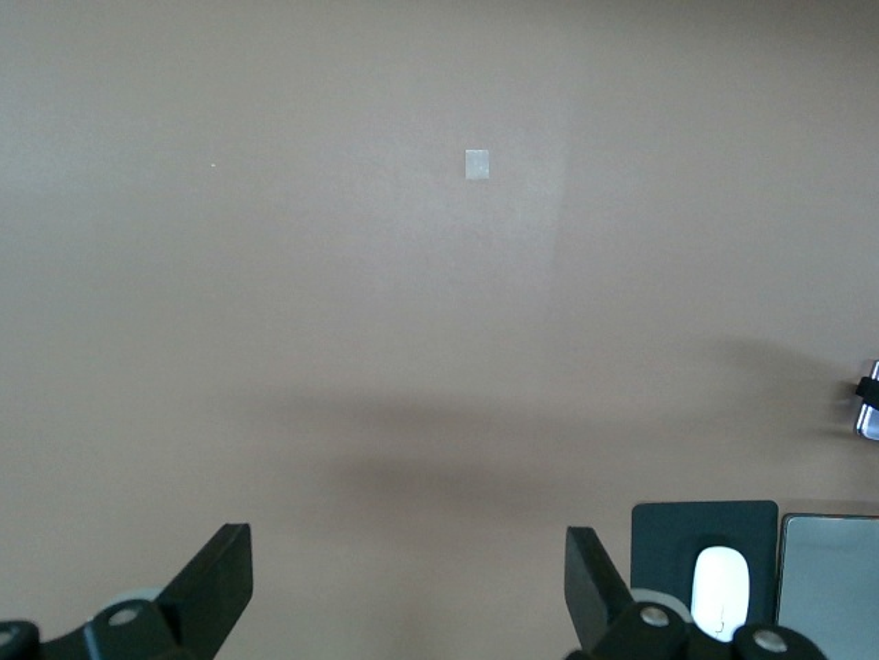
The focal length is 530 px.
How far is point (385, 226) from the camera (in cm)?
56.4
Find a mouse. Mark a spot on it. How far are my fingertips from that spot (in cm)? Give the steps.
Where the fingertips would meet: at (410, 537), depth ≈ 16.4 cm
Mouse: at (714, 607), depth ≈ 58.0 cm
Forward = object depth - fingertip depth = 58.0 - 16.4 = 41.6 cm
Right of the fingertips ≈ 30.8 cm
Down from the fingertips ≈ 23.6 cm
Distance = √(forward² + right² + down²) = √(41.6² + 30.8² + 23.6²) = 56.9 cm
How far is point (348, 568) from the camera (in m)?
0.604
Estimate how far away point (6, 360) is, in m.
0.587
